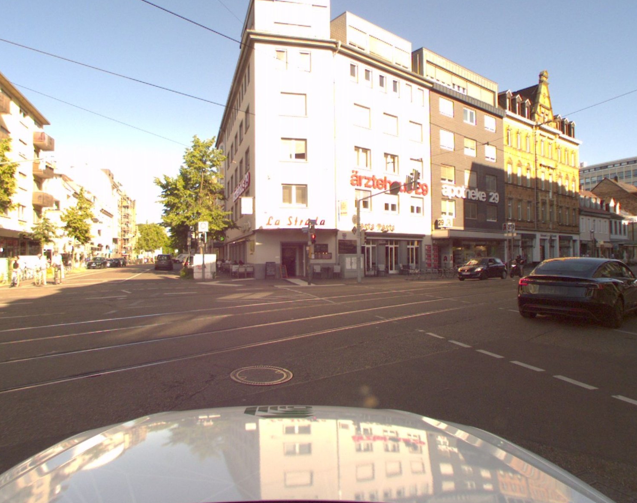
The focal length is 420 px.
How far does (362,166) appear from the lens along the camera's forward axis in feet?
104

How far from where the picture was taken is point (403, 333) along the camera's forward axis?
8174 mm

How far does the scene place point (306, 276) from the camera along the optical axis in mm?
28720

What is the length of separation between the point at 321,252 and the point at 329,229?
165cm

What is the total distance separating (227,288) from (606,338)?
15619 mm

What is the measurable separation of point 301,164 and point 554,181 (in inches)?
1542

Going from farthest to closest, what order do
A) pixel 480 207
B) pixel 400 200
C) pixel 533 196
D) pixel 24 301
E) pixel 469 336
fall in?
pixel 533 196, pixel 480 207, pixel 400 200, pixel 24 301, pixel 469 336

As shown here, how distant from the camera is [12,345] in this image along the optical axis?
6.31 m

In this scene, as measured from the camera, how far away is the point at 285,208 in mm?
27789

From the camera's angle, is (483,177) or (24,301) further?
(483,177)

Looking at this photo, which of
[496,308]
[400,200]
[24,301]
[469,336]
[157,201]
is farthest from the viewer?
[400,200]

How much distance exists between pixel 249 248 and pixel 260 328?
71.3 feet

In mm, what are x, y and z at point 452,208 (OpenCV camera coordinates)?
(11898, -3864, 39186)

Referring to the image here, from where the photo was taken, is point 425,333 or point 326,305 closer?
point 425,333

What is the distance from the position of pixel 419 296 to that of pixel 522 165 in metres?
39.3

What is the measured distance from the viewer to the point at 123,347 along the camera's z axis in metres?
6.43

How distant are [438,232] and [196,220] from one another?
20041 millimetres

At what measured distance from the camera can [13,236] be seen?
3504 centimetres

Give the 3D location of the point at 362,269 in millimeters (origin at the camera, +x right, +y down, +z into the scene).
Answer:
(3006, 1284, 30067)

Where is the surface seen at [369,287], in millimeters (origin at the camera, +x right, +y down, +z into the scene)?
(2468, 1768, 21343)

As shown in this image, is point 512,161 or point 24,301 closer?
point 24,301

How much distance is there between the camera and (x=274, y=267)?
26974 millimetres

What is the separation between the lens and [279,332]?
804cm
